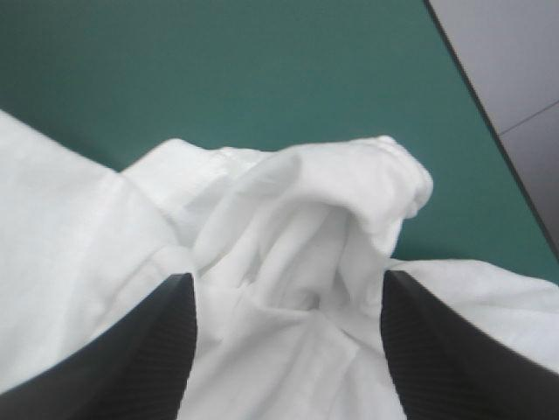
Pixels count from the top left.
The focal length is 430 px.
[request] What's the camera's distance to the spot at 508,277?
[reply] 206 mm
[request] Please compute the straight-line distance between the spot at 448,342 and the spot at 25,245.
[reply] 198 mm
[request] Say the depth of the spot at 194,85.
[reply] 211 mm
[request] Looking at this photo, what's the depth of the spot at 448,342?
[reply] 82 mm
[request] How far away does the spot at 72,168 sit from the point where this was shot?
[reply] 211 mm
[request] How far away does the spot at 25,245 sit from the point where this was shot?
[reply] 208 mm
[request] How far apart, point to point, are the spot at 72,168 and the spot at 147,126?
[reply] 41 mm
